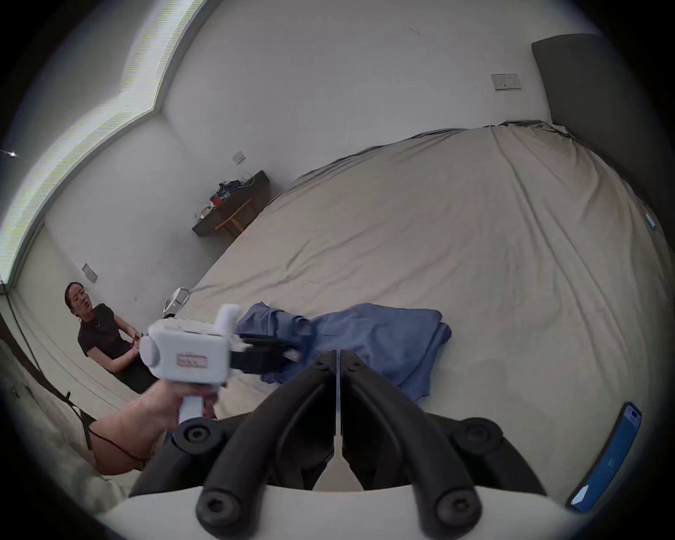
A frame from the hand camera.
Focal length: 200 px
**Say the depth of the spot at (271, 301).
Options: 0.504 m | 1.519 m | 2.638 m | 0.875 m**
0.504 m

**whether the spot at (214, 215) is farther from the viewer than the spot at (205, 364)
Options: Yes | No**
Yes

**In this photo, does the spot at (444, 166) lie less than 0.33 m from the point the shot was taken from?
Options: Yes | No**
No

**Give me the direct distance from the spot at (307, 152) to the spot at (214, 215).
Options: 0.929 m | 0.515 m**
0.929 m

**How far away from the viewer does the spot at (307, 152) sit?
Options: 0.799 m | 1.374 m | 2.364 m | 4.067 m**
1.374 m

